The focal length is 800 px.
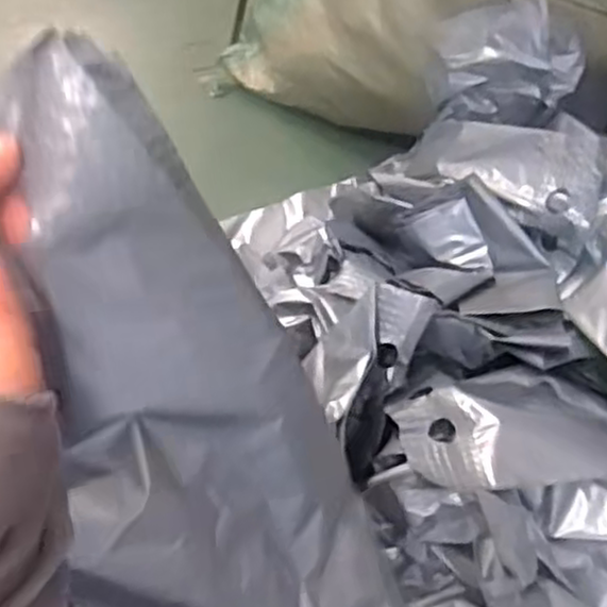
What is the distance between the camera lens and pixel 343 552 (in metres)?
0.36

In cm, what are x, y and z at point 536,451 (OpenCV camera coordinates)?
(15.0, 9.5, 50.2)

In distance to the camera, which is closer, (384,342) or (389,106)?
(384,342)

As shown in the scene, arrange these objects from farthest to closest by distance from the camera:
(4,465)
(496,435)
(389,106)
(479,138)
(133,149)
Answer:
(389,106)
(479,138)
(496,435)
(133,149)
(4,465)

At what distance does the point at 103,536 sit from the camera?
10.63 inches

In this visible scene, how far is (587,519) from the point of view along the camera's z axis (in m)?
0.50

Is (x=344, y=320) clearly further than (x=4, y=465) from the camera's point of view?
Yes

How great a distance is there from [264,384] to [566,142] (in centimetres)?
38.0

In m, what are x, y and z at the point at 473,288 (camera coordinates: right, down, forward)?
(0.129, -0.011, 0.603)

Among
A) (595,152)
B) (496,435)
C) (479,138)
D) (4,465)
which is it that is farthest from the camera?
(479,138)

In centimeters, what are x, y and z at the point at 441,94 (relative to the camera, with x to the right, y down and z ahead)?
(11.3, -16.9, 66.3)

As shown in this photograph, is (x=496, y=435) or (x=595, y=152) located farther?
(x=595, y=152)

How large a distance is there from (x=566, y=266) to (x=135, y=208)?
0.43 m

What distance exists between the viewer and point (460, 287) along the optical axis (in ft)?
1.98

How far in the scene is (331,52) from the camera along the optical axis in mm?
811

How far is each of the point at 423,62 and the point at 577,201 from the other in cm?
18.6

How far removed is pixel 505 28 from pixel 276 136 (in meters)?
0.35

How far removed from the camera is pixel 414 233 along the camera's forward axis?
2.105ft

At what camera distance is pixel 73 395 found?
0.875 ft

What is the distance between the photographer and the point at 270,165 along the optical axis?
891 millimetres

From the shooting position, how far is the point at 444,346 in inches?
22.71

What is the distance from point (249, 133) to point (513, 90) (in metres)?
0.36

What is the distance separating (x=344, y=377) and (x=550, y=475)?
5.84 inches
